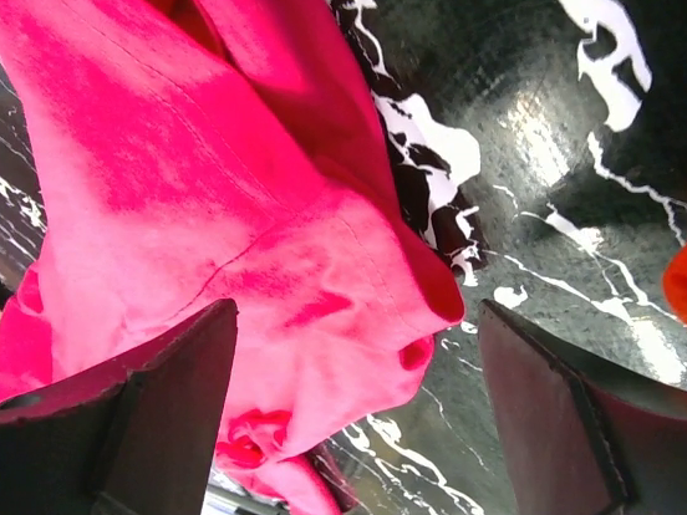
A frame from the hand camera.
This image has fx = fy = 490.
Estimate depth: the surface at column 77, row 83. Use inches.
approximately 6.1 inches

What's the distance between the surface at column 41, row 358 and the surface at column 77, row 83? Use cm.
approximately 36.6 centimetres

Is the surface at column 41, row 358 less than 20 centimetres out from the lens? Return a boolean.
false

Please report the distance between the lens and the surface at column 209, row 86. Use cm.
approximately 13.3 centimetres

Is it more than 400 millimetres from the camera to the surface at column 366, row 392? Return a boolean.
false

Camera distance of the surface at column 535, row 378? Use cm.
approximately 9.9 centimetres

